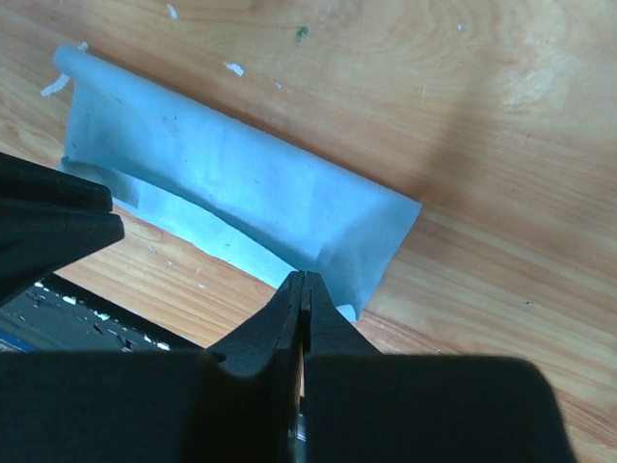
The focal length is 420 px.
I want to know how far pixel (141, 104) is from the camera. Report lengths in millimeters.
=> 148 mm
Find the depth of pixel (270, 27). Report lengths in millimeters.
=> 126 mm
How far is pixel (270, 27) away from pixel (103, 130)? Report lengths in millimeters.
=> 79 mm
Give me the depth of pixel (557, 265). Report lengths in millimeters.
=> 133 mm
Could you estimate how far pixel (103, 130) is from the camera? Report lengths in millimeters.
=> 161 mm
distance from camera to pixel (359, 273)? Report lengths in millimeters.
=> 154 mm
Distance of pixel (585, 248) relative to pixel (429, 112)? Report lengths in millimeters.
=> 66 mm
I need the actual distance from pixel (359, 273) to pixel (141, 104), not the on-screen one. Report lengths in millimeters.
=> 99 mm
